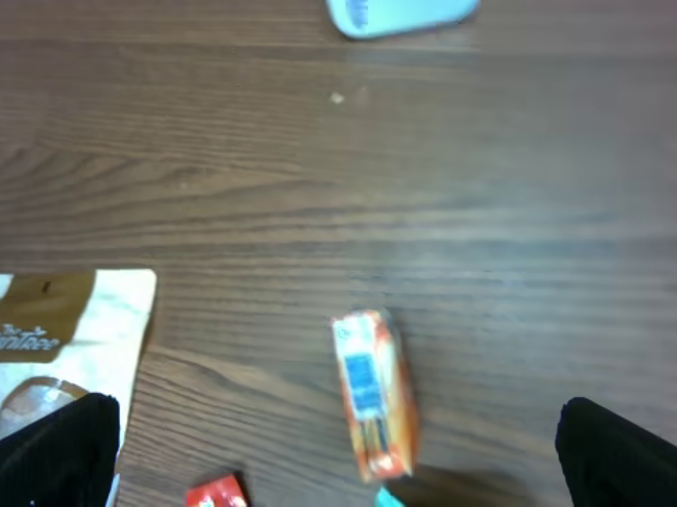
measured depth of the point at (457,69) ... 11 in.
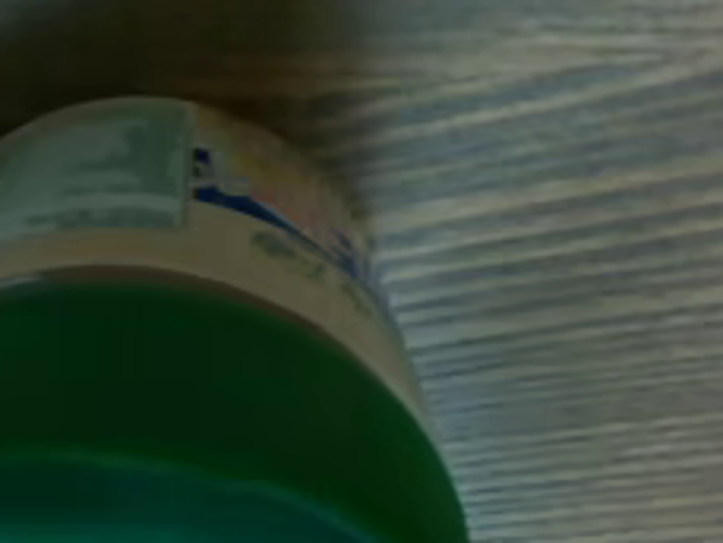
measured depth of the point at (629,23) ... 6 in.
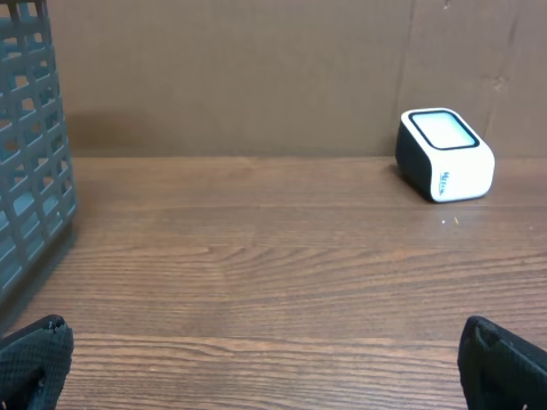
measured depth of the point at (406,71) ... 22 in.
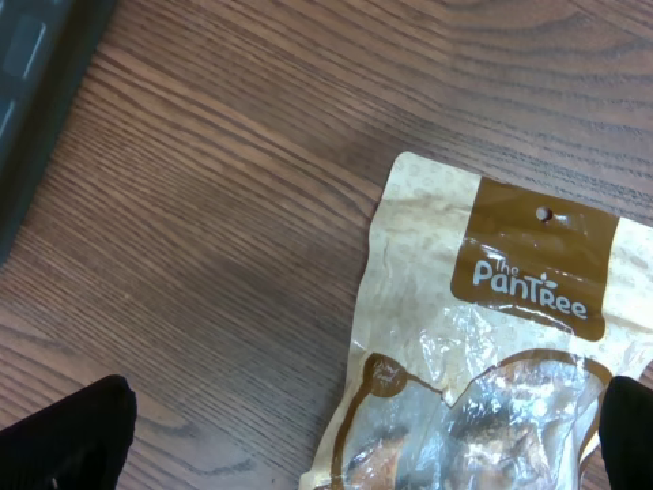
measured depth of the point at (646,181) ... 8 in.
